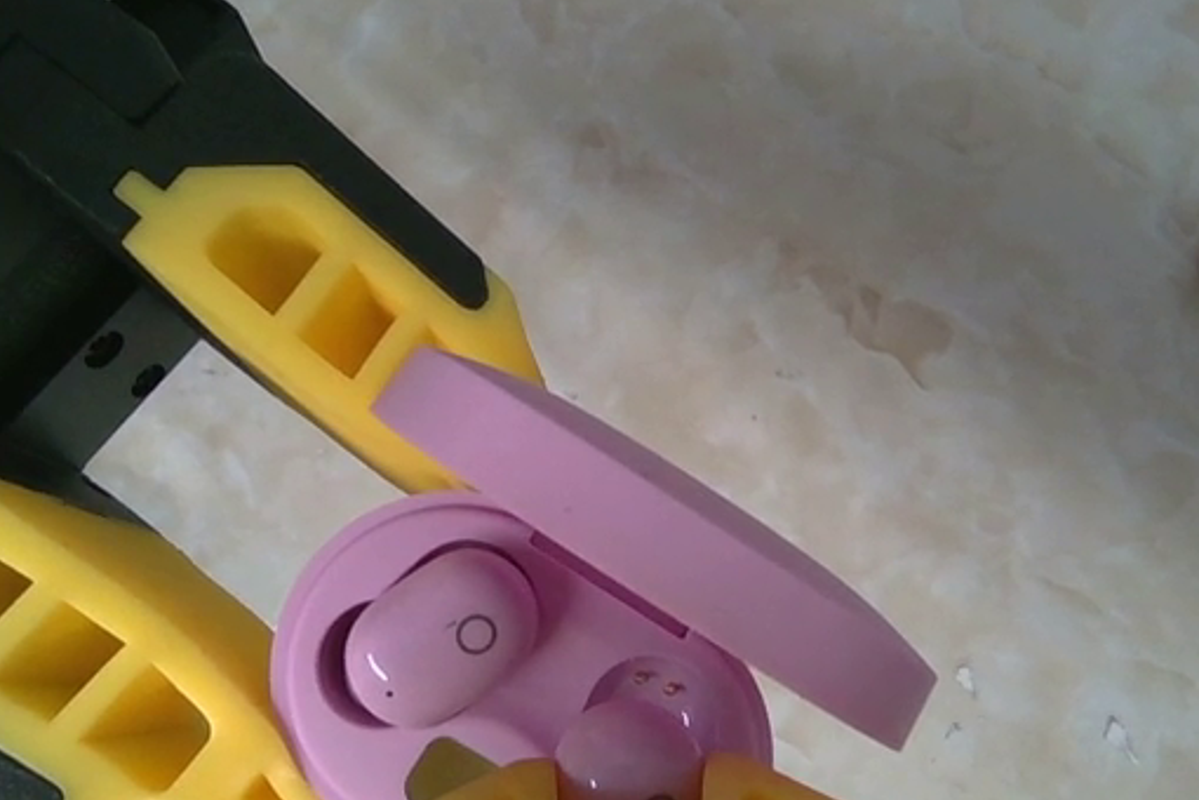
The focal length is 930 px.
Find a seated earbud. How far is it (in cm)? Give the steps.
Position in the image: (438, 629)
Edges: (364, 704), (518, 570)
Size in the image = sqrt((518 - 364)**2 + (704 - 570)**2) = 204 px
Physical size ~ 2.1 cm
Depth = focal length * physical size / size in the image = 930 * 2.1 / 204 = 9.6 cm
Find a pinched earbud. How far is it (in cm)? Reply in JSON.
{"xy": [631, 794], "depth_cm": 8.5}
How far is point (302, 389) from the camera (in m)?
0.105
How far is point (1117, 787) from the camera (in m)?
0.309
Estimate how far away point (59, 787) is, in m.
0.095
